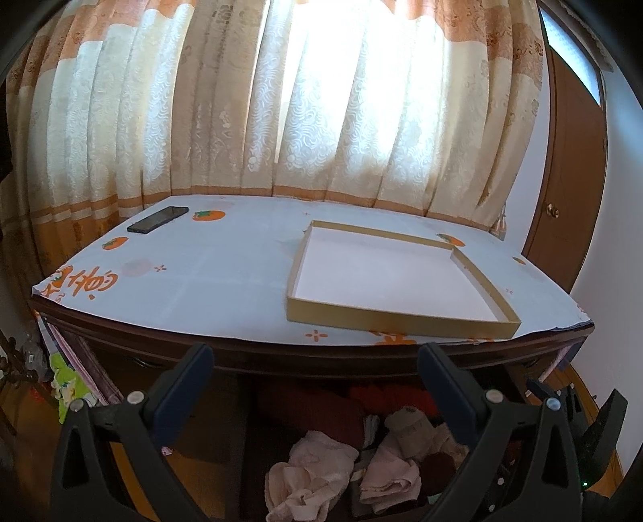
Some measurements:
distance from the spot at pixel (201,317) to the dark phone at (158,220) (m) ... 0.321
distance from the shallow gold box at (402,321) to the spot at pixel (278,177) (m) ... 0.527
distance from the spot at pixel (395,326) to the spot at pixel (497,336) (m) ... 0.140
distance from the spot at pixel (401,315) to the spot at pixel (123,290) (m) ... 0.299
the dark phone at (158,220) camera range (m) ... 0.410
